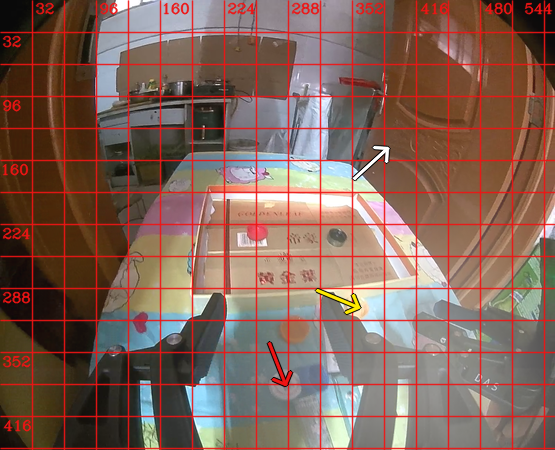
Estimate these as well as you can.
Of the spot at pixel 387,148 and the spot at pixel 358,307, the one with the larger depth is the spot at pixel 387,148.
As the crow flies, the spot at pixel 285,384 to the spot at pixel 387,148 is 105.1 centimeters.
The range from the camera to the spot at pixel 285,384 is 16.1 centimeters.
